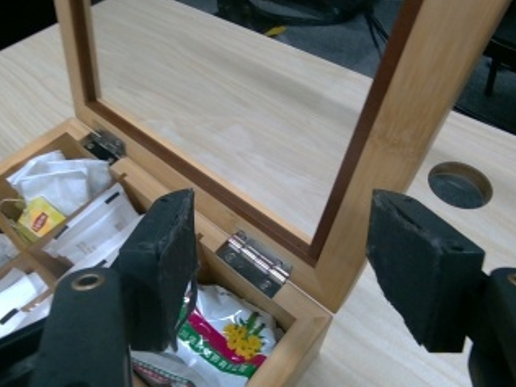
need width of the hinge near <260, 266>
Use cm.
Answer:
1.8
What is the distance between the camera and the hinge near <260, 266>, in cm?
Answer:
18.3
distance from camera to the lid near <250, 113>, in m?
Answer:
0.365
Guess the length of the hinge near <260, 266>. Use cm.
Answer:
3.7
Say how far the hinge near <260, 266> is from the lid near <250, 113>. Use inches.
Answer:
8.5
